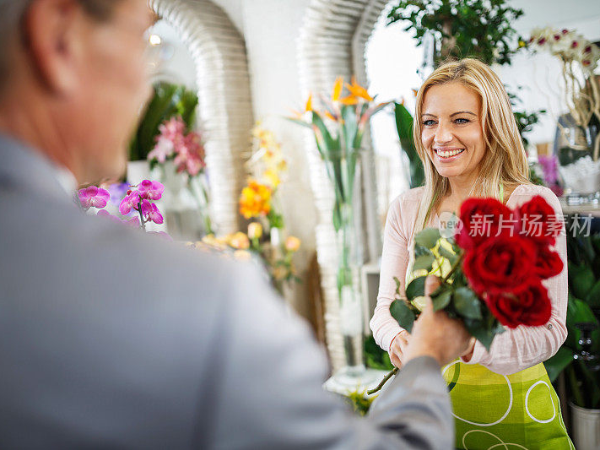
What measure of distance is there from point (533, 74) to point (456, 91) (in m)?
2.55

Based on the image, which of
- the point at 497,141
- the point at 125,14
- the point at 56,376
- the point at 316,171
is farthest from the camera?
the point at 316,171

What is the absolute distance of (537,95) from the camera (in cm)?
427

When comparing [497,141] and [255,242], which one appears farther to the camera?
[255,242]

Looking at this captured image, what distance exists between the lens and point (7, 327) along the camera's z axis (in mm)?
413

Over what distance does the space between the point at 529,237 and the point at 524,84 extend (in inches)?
140

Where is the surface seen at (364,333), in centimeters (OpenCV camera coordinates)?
(38, 64, 304)

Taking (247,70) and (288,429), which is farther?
(247,70)

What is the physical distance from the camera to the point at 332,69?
3.04m

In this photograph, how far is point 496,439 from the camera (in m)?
1.31

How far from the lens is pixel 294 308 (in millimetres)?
3410

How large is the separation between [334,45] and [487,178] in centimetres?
195

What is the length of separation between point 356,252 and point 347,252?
0.06 metres

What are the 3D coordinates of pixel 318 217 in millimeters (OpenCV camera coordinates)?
(117, -48, 3242)

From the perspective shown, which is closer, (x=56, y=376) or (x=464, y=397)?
(x=56, y=376)

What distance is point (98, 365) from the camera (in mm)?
430

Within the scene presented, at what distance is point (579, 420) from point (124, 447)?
8.37ft

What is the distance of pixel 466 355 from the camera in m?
1.04

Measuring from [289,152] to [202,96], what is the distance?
0.75m

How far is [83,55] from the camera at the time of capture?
1.65 ft

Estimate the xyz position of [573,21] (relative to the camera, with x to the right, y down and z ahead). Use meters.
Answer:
(1.81, -1.35, 3.43)

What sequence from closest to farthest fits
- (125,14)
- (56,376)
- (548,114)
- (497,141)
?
(56,376)
(125,14)
(497,141)
(548,114)

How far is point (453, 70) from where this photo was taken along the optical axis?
1344mm
